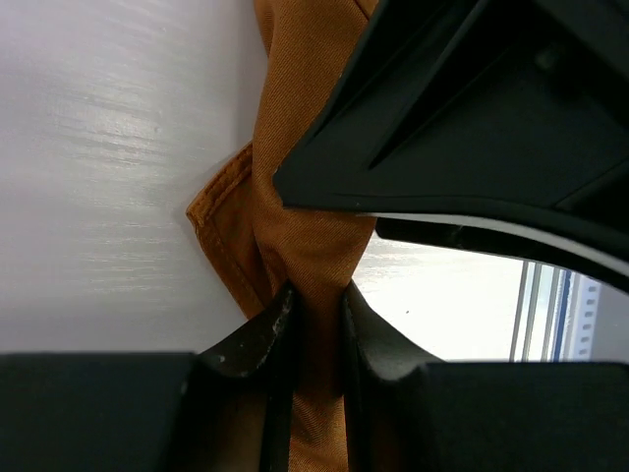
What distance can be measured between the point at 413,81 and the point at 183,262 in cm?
9.0

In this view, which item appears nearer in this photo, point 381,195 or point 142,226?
point 381,195

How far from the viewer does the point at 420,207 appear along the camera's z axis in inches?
3.18

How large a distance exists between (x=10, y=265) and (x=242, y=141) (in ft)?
0.254

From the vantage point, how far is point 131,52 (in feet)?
0.371

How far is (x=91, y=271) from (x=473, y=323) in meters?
0.206

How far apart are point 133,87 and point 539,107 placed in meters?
0.108

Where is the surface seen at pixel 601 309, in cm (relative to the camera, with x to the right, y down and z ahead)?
(25.9, 6.6, 35.0)

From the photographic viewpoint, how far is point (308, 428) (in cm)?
13.3

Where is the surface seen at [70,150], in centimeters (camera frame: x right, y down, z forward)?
(-7.0, -2.4, 10.7)

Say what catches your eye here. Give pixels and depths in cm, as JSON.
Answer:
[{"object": "cloth", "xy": [283, 116], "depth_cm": 12.2}]

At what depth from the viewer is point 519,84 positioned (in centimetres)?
7.4

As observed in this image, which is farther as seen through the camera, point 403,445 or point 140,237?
point 140,237

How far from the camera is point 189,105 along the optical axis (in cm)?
12.5

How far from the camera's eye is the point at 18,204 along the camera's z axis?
0.102 m

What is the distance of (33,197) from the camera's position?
0.104 metres

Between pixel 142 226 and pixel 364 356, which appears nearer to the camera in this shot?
pixel 364 356

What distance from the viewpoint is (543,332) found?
11.26 inches
